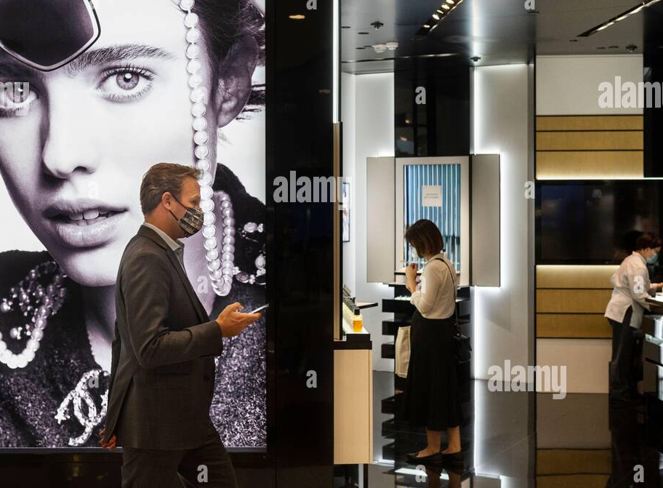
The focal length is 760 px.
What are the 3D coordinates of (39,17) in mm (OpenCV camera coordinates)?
(-1333, -1032, 3430)

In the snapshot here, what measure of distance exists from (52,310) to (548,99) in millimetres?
5252

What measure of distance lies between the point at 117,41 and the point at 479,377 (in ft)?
17.8

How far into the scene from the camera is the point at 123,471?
3.01 meters

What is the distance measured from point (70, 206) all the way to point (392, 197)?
472cm

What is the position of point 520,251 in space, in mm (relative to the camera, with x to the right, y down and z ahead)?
(1815, 68, 7376)

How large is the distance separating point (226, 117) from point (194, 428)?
53.7 inches

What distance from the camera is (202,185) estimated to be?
11.3 feet

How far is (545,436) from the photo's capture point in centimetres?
556

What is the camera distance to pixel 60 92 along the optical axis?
3.43m

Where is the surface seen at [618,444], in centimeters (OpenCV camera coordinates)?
(198, 138, 536)

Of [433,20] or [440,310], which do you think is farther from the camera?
[433,20]

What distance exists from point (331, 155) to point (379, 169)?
434cm

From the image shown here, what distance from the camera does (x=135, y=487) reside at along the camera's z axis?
3.06 m

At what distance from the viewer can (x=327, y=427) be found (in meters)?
3.51

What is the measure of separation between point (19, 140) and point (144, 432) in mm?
1460

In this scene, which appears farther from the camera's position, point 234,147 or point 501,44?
point 501,44

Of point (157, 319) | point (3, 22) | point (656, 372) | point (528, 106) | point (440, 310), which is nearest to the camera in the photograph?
point (157, 319)

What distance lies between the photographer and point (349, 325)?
4.34 metres

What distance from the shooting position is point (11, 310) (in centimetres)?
348

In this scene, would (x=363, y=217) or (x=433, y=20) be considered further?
(x=363, y=217)

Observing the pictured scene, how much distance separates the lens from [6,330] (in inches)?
137

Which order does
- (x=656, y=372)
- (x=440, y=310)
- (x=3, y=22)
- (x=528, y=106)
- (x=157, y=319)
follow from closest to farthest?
(x=157, y=319)
(x=3, y=22)
(x=440, y=310)
(x=656, y=372)
(x=528, y=106)
